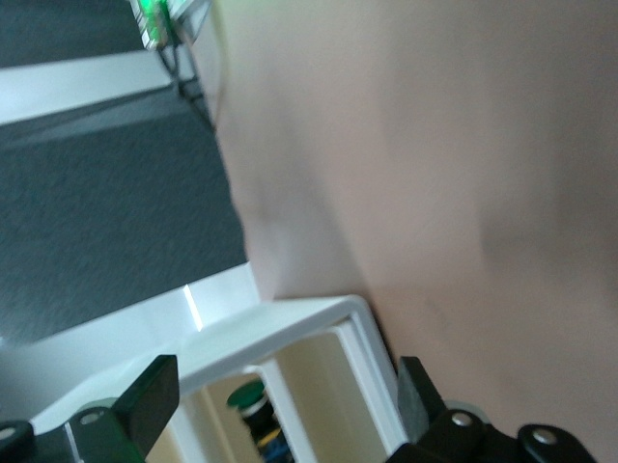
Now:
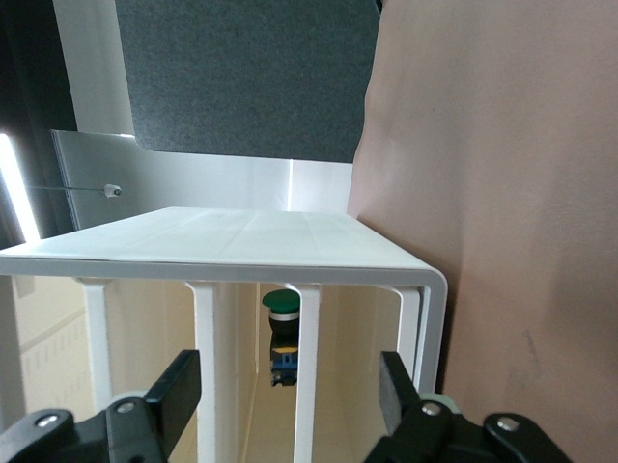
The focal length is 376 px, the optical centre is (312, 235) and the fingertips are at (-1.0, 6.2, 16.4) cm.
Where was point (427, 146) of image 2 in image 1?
[300, 214]
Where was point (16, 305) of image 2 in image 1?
out of view
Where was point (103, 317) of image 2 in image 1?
out of view
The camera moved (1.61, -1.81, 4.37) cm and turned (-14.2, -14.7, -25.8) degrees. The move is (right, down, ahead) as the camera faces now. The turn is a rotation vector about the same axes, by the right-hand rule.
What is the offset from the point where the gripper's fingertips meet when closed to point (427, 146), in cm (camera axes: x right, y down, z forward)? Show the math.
Match in image 1: (300, 214)
Lens distortion: small, but the shift is too small to rely on once the turn is undone
Depth by eye ≈ 30.8 cm
Right of the camera = (x - centre x) × depth / focal length = (427 - 312) × 30.8 / 376 = 9.4 cm
Down from the camera = (y - centre y) × depth / focal length = (146 - 235) × 30.8 / 376 = -7.3 cm
From the fingertips = (right, down, depth) - fingertips = (9.4, -7.3, 30.8) - (-1.0, 6.2, 16.4) = (10.4, -13.5, 14.4) cm
Between the fingers? no
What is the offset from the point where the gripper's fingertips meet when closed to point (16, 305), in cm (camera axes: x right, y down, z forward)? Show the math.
Match in image 1: out of view, so can't triangulate
Depth by eye ≈ 24.3 cm
Right of the camera ≈ -19.3 cm
Down from the camera ≈ 4.6 cm
From the fingertips = (right, down, depth) - fingertips = (-19.3, 4.6, 24.3) - (-1.0, 6.2, 16.4) = (-18.3, -1.6, 7.9) cm
Between the fingers? no
